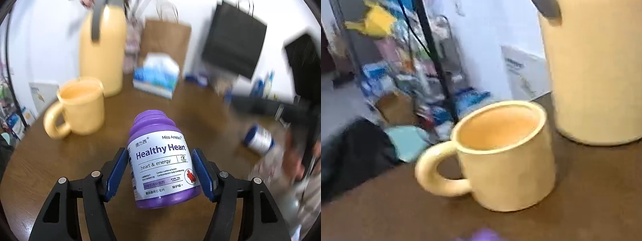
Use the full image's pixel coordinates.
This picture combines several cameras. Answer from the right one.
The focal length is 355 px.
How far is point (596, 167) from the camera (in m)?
0.379
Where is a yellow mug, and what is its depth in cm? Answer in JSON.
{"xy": [505, 158], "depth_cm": 31.3}
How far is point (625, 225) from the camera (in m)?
0.306
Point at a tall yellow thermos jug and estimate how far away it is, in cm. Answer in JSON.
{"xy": [601, 22], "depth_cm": 32.4}
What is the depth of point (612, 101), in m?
0.372
